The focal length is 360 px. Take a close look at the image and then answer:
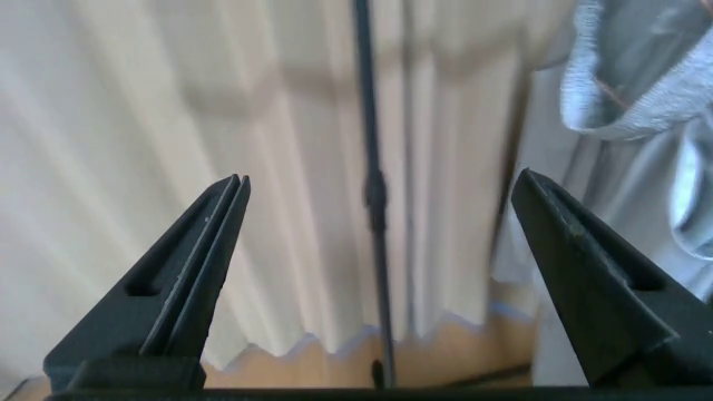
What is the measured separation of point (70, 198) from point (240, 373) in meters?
0.726

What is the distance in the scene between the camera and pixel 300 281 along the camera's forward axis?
988 mm

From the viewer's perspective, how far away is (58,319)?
0.992m

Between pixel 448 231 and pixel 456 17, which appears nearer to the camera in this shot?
pixel 456 17

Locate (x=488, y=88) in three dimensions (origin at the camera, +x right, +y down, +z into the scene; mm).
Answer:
(251, -209, 663)

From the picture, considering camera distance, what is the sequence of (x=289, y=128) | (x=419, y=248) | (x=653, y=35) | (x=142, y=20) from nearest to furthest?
(x=653, y=35) → (x=142, y=20) → (x=289, y=128) → (x=419, y=248)

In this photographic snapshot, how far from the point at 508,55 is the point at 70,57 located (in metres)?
0.700

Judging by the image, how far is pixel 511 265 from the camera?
932 mm

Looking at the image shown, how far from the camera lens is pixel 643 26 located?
1.266 feet

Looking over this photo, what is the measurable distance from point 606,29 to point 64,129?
31.55 inches

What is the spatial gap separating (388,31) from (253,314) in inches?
32.46

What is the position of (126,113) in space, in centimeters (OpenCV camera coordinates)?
(-38.7, -15.2, 61.5)

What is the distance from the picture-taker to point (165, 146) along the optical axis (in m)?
0.654

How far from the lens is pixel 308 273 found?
3.096 feet

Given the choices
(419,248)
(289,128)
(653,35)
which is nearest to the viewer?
(653,35)

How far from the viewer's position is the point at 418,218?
0.791 meters

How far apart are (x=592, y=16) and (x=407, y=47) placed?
0.810ft

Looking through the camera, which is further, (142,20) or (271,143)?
(271,143)

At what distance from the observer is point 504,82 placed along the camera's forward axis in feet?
2.121

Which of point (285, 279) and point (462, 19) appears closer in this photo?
point (462, 19)

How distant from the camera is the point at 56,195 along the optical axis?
27.67 inches

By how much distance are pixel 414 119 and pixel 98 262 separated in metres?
0.774

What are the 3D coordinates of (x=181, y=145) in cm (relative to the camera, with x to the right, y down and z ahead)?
(-30.7, -10.1, 64.5)
